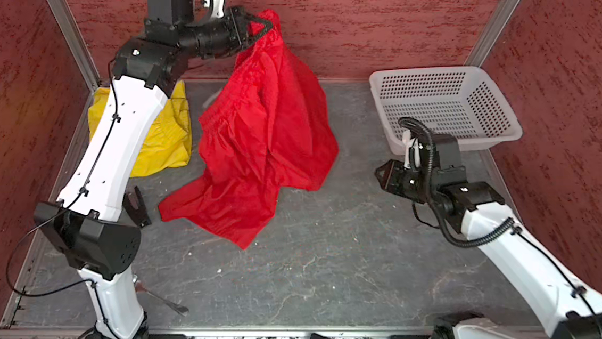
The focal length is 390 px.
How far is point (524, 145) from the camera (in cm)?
98.4
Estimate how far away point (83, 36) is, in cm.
114.1
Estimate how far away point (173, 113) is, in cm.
109.3
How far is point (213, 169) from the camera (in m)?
0.843
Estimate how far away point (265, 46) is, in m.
0.694
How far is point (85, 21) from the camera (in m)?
1.110
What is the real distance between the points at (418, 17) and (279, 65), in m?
0.566
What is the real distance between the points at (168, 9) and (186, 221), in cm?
58.2
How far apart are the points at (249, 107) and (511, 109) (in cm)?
75.2
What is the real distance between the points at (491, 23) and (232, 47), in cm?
85.3
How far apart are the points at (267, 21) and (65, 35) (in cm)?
71.7
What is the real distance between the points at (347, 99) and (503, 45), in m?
0.452
